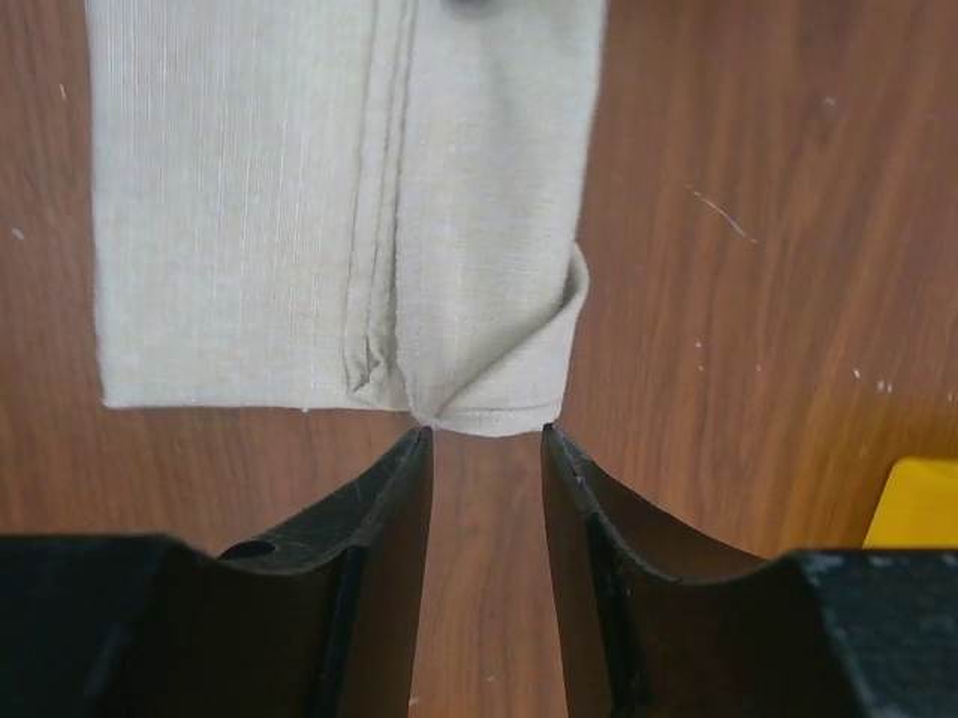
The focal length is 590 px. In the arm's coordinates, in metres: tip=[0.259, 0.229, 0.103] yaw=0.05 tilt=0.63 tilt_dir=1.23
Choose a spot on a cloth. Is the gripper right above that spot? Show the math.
Cloth: pixel (337, 183)
Where the gripper would land: (425, 347)
Error right in the image ≈ -0.029 m
Error up in the image ≈ 0.063 m
Image right, in the arm's axes = (cos(yaw), sin(yaw)) = (cos(0.05), sin(0.05)) = (0.999, 0.050)
Image up, in the arm's axes = (-sin(yaw), cos(yaw)) = (-0.050, 0.999)
Move = error right × image right + error up × image up = -0.029 × (0.999, 0.050) + 0.063 × (-0.050, 0.999) = (-0.032, 0.061) m
Target = tip + move = (0.259, 0.229) + (-0.032, 0.061) = (0.227, 0.290) m
Distance to move = √((-0.032)² + 0.061²) = 0.069 m
Lined up (within 0.02 m)? 0.069 ≥ 0.02, so no
